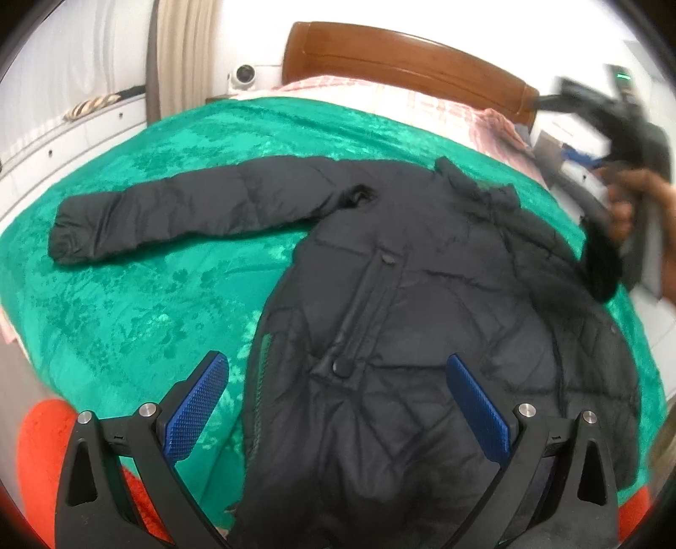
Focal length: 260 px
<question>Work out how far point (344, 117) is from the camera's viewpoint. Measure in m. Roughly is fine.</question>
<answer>0.82m</answer>
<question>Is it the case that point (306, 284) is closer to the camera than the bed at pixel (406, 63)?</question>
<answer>yes</answer>
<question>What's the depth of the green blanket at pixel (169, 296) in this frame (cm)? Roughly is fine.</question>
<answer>20cm</answer>
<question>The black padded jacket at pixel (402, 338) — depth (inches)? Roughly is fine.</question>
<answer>7in</answer>
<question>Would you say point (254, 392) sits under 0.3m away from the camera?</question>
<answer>yes</answer>
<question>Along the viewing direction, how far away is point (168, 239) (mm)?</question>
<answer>224mm</answer>
